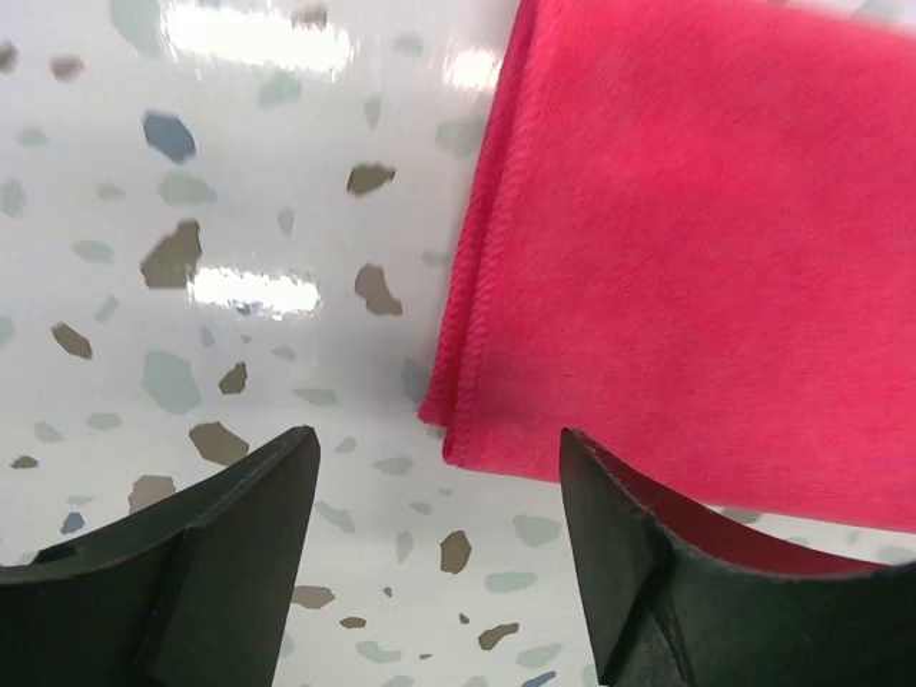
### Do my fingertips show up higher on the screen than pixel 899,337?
No.

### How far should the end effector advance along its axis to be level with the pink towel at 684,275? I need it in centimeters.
5.2 cm.

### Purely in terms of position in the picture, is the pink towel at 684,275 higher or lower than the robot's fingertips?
Higher.

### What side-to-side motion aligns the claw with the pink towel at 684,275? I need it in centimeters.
Right: 7.7 cm.

